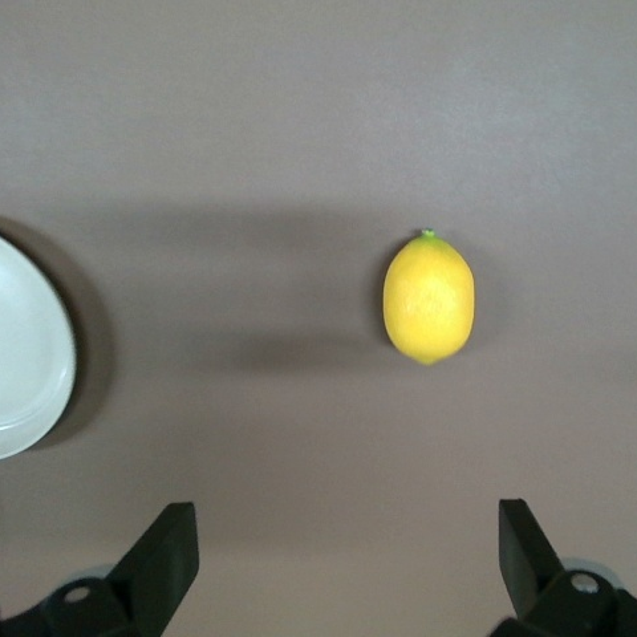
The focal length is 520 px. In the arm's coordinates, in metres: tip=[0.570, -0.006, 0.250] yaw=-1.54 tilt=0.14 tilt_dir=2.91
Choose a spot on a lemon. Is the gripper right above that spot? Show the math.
Lemon: at (427, 291)
Where the gripper would land: (376, 321)
Error right in the picture ≈ 0.035 m
Error up in the picture ≈ 0.035 m
Picture right, in the arm's axes = (cos(yaw), sin(yaw)) = (cos(-1.54), sin(-1.54)) = (0.031, -1.000)
Picture up, in the arm's axes = (-sin(yaw), cos(yaw)) = (1.000, 0.031)
Move = error right × picture right + error up × picture up = 0.035 × (0.031, -1.000) + 0.035 × (1.000, 0.031) = (0.036, -0.034) m
Target = tip + move = (0.570, -0.006) + (0.036, -0.034) = (0.606, -0.040) m
Distance to move = √(0.036² + (-0.034)²) = 0.050 m
Lined up (within 0.02 m)? 0.050 ≥ 0.02, so no
